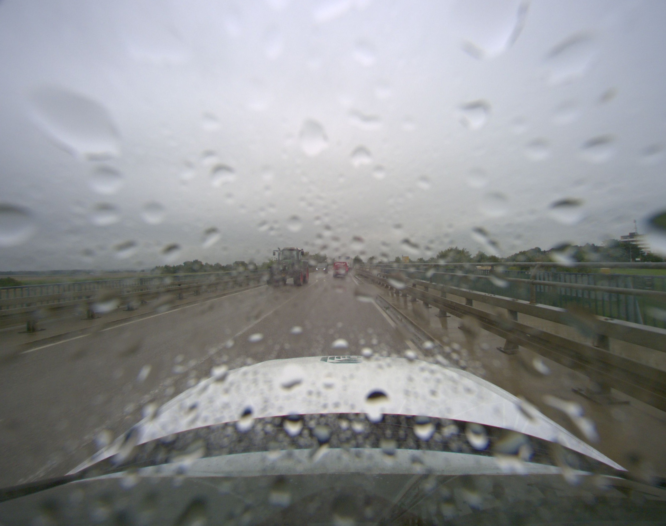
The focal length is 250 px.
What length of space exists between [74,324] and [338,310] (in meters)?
6.86

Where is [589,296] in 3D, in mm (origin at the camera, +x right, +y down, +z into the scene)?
(5321, 726, 5277)

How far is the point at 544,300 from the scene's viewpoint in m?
6.33

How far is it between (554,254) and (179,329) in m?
64.3

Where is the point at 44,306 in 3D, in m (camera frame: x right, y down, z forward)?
(-6.78, 1.03, 5.76)

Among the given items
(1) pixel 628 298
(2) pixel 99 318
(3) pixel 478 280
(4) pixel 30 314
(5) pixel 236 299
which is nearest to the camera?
(1) pixel 628 298

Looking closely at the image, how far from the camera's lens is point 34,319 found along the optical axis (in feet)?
19.0

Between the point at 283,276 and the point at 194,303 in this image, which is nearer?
the point at 194,303

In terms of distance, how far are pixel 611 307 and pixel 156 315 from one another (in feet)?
36.6

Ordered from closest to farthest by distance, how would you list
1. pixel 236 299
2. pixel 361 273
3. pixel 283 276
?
pixel 236 299
pixel 283 276
pixel 361 273

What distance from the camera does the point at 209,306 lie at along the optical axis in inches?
365

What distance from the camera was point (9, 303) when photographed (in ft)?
17.7

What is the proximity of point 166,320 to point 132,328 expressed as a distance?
33.1 inches

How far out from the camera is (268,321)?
259 inches

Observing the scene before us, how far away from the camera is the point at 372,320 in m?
6.50

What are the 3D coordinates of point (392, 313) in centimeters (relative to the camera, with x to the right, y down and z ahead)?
(164, 154, 748)

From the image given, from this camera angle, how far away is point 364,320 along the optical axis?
6.56m

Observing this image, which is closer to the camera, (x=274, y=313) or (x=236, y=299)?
(x=274, y=313)

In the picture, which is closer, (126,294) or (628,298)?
(628,298)

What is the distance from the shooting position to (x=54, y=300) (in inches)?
273

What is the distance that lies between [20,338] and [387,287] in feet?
43.1

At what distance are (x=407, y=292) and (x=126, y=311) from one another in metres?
9.36

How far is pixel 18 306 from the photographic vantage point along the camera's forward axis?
6.17 metres
